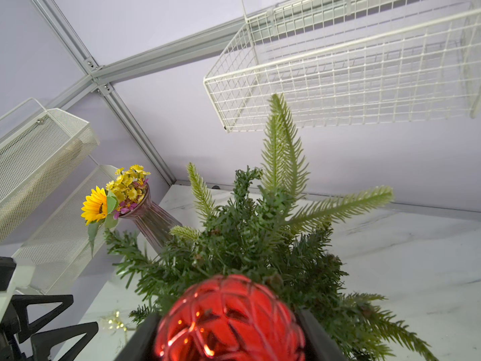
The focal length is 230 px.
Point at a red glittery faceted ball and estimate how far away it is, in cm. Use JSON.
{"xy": [229, 341], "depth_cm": 6.7}
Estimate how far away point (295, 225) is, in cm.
18.5
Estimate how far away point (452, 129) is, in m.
0.367
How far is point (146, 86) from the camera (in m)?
0.590
